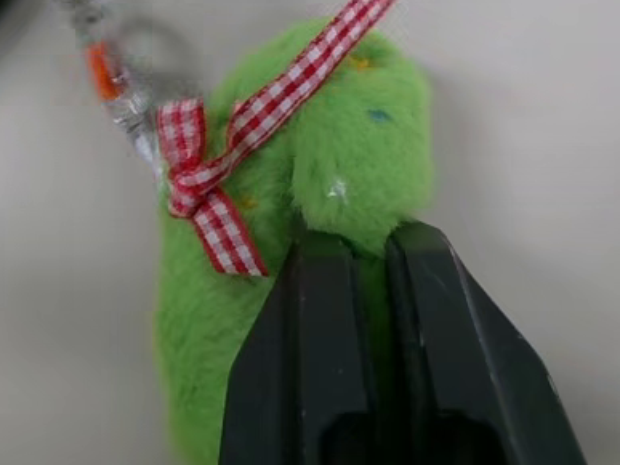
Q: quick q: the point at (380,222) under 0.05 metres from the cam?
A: no
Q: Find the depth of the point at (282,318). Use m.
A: 0.08 metres
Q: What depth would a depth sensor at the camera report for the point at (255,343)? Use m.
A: 0.07 metres
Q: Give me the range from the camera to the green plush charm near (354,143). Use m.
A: 0.09 metres
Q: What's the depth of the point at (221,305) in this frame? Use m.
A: 0.09 metres
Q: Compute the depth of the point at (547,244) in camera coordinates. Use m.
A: 0.12 metres
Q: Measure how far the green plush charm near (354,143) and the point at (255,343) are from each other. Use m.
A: 0.03 metres
